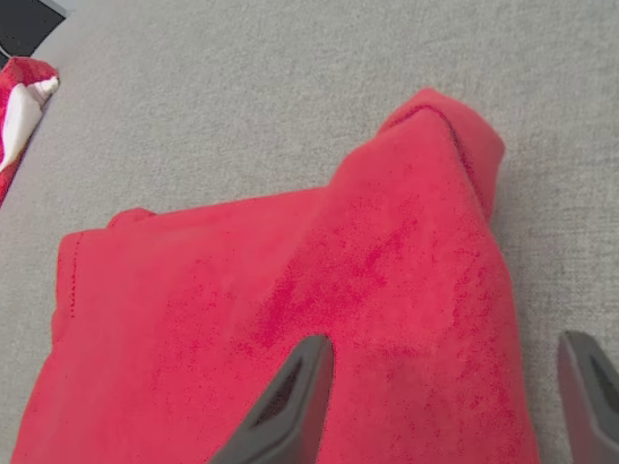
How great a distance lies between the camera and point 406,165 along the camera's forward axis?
13.2cm

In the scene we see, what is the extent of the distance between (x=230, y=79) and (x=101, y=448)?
0.565 feet

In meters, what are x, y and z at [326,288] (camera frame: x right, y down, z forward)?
(0.005, 0.015, 0.148)

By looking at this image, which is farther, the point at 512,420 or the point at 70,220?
the point at 70,220

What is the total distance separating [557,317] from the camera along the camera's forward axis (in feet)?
0.414

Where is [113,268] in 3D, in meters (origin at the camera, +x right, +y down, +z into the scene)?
(-0.071, 0.014, 0.229)

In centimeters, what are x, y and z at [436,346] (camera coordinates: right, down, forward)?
(2.8, 2.6, 12.4)

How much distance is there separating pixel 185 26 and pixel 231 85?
0.096 metres

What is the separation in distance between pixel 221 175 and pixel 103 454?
11.7 cm

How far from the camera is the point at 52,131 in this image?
1.457 ft

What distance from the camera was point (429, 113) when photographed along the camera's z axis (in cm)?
13.1

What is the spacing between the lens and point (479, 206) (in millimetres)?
128

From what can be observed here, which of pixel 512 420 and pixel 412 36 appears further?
pixel 412 36

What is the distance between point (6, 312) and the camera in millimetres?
373

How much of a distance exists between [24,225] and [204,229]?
9.61 inches

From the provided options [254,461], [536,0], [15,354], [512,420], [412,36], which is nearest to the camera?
[254,461]

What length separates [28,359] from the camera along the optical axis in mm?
331

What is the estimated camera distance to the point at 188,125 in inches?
11.66

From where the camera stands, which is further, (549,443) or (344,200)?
(344,200)

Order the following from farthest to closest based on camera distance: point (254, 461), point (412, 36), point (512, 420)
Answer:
point (412, 36)
point (512, 420)
point (254, 461)

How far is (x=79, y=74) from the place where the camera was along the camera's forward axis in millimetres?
458

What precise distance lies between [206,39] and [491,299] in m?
0.255
